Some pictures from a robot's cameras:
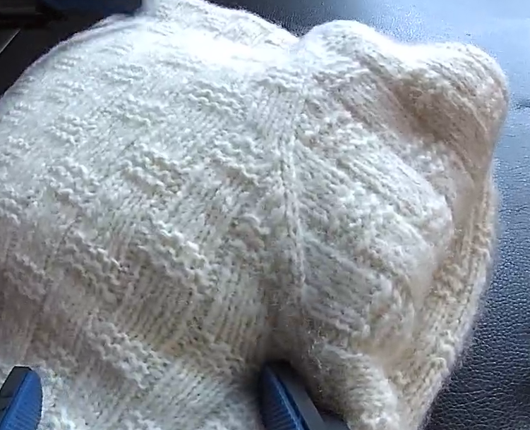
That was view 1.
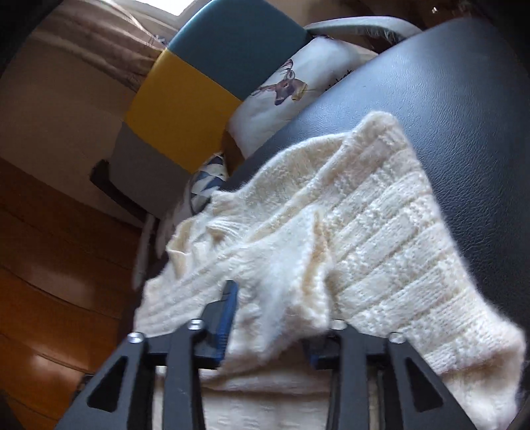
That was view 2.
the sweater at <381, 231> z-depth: 92 mm
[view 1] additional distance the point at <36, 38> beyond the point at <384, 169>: 360 mm
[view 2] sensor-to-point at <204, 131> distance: 711 mm
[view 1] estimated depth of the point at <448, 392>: 167 mm
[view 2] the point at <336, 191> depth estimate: 119 mm
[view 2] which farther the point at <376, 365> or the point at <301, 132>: the point at <301, 132>
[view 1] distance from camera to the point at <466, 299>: 142 mm
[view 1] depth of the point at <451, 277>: 140 mm
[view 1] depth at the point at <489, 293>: 188 mm
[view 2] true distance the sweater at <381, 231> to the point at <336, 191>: 40 mm
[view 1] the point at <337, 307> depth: 116 mm
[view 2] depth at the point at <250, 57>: 512 mm
